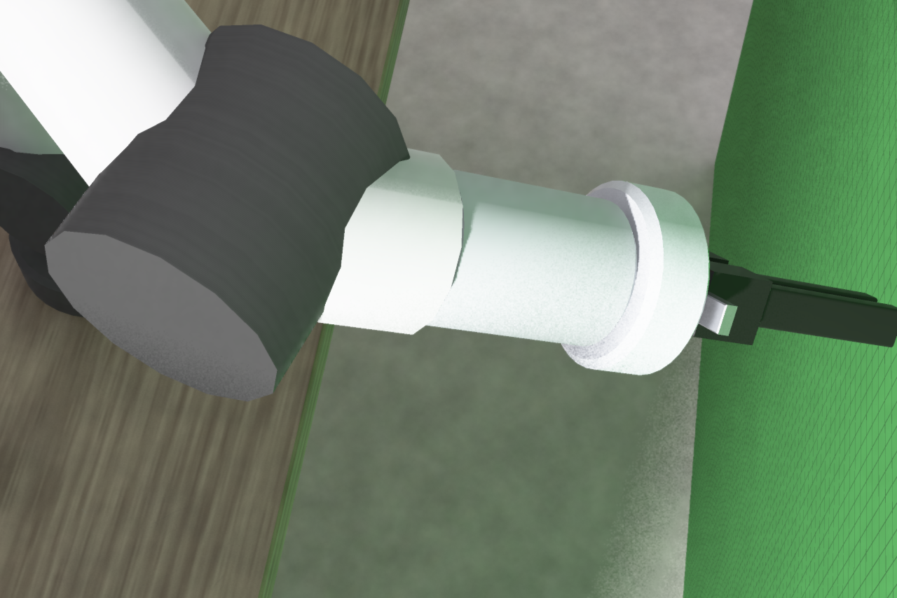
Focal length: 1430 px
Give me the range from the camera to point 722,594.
Point 722,594 appears at a camera distance of 4.5 feet.
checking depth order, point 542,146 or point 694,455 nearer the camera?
Between point 542,146 and point 694,455, the one closer to the camera is point 694,455.
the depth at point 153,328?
The depth of point 153,328 is 1.5 feet.
